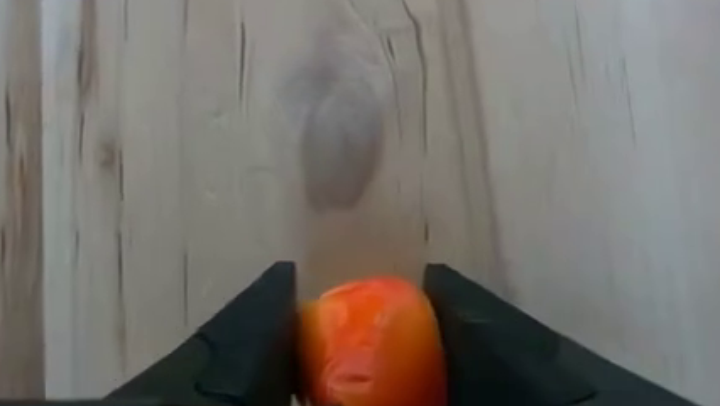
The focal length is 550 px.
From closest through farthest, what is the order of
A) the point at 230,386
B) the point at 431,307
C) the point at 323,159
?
the point at 230,386 < the point at 431,307 < the point at 323,159

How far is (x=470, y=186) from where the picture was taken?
0.113 meters

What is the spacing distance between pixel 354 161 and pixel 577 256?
48 millimetres

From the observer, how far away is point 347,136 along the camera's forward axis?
0.114 metres

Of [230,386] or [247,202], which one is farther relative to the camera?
[247,202]

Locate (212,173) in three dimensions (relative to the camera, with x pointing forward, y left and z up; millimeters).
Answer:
(113, 31, 6)

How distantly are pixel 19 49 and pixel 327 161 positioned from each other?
0.243 ft

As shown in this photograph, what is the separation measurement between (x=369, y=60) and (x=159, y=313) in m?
0.069

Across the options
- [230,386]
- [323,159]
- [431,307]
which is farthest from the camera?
[323,159]

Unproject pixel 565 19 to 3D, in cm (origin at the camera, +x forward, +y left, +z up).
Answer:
(11.6, -4.2, 3.8)

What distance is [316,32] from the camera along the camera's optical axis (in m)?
0.116

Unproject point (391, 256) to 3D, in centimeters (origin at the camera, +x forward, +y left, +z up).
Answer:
(11.2, -0.6, -1.1)

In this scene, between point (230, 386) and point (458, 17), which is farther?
point (458, 17)

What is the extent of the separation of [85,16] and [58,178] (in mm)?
37

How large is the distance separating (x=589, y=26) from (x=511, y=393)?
0.263ft

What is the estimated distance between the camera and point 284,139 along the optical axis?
0.114 m

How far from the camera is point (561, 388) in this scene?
6.3cm

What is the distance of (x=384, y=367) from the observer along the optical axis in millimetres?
84

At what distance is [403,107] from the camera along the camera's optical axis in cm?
11.4

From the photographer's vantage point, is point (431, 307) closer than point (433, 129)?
Yes

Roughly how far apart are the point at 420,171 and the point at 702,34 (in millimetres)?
63

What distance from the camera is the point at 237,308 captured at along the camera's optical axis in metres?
0.082

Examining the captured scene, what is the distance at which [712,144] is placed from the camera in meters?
0.113
